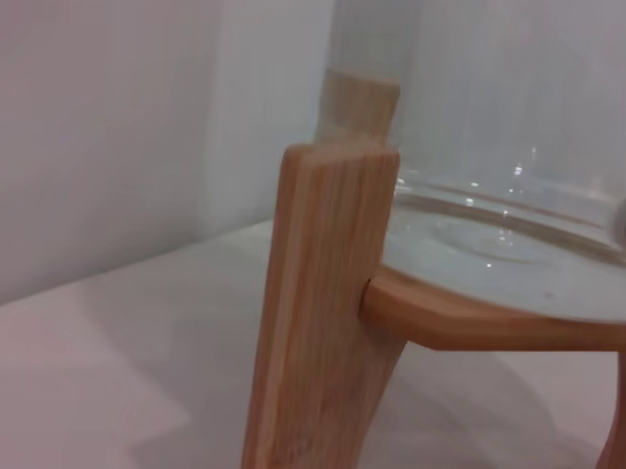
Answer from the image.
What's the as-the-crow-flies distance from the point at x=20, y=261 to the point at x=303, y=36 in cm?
About 21.6 centimetres
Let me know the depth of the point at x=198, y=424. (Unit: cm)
About 28.7 centimetres
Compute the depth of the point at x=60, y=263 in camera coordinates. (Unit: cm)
About 35.7 centimetres
